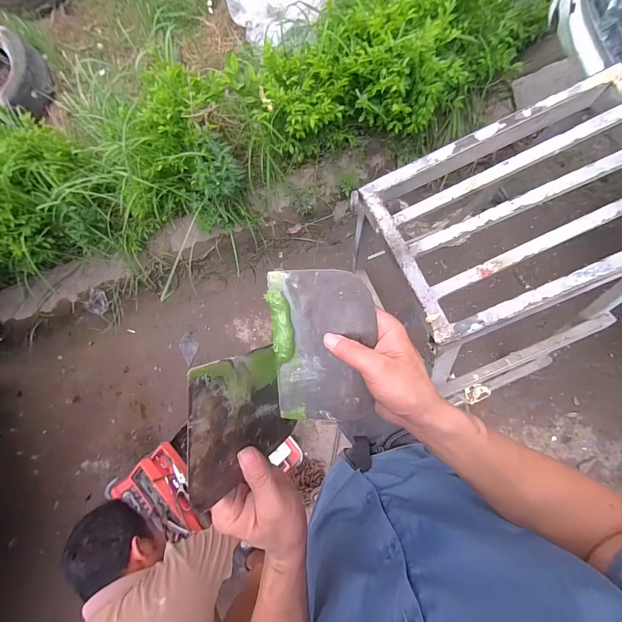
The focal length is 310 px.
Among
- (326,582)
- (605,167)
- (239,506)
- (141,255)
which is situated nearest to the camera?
(239,506)

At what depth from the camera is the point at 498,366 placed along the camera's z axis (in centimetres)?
71.1

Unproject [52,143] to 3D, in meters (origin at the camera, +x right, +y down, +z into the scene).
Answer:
(-1.138, -0.737, 1.355)

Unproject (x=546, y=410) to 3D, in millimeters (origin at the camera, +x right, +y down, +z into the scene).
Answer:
(955, 404, 1251)

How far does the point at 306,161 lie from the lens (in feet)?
5.056

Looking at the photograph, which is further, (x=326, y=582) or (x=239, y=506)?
(x=326, y=582)

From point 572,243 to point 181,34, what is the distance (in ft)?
7.239

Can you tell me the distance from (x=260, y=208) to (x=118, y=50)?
1366 mm

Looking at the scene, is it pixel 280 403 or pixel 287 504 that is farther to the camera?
pixel 280 403

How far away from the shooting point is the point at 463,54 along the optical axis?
3.999 ft

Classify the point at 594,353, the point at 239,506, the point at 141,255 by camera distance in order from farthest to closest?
the point at 141,255 > the point at 594,353 > the point at 239,506

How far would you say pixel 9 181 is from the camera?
1.195m

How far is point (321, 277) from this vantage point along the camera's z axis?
29.7cm

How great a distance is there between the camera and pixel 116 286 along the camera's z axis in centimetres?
166.7

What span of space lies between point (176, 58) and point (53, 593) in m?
2.742

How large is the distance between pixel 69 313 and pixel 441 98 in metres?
2.149

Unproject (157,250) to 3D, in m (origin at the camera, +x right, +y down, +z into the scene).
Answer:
(-0.818, -0.325, 1.645)

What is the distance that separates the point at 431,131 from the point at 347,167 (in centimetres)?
40.8

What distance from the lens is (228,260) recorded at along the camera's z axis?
64.49 inches

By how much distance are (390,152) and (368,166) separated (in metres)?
0.127

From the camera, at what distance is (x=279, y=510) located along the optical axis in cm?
26.6

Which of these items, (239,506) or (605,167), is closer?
(239,506)

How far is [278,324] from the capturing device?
306mm
